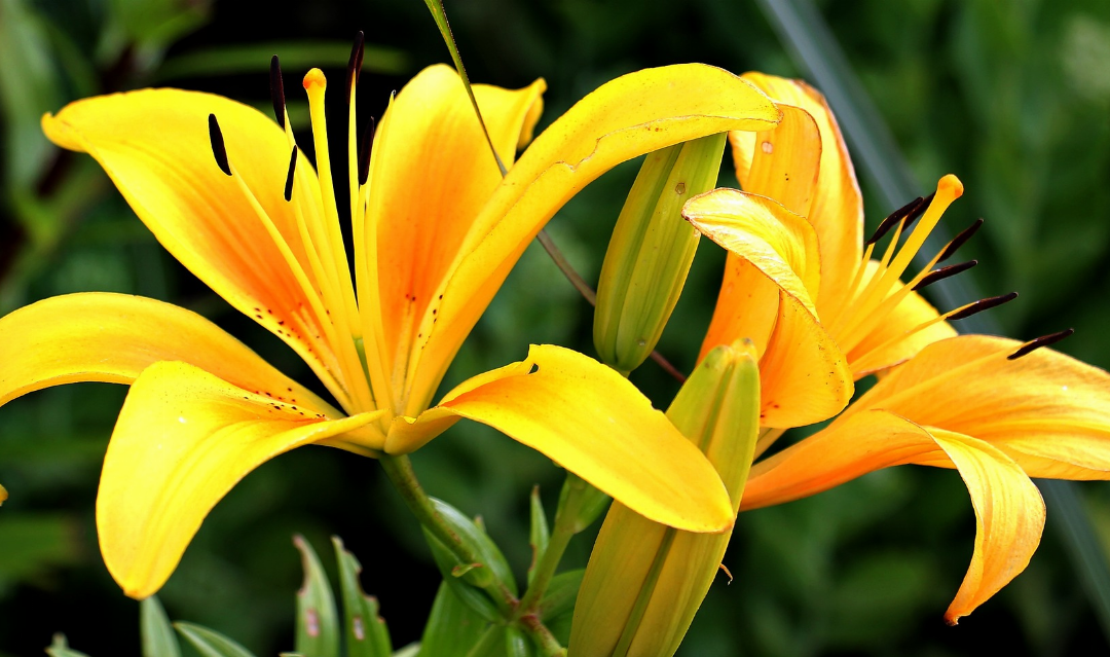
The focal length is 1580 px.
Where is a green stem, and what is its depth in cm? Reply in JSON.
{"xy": [436, 520], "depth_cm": 35.2}
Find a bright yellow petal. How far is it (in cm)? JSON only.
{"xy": [569, 171], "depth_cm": 31.7}
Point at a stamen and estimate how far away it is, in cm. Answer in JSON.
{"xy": [355, 64], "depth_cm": 36.3}
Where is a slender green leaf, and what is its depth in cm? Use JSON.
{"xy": [472, 573], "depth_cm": 35.8}
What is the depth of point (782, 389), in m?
0.346
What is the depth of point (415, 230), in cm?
39.1
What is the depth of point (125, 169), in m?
0.365
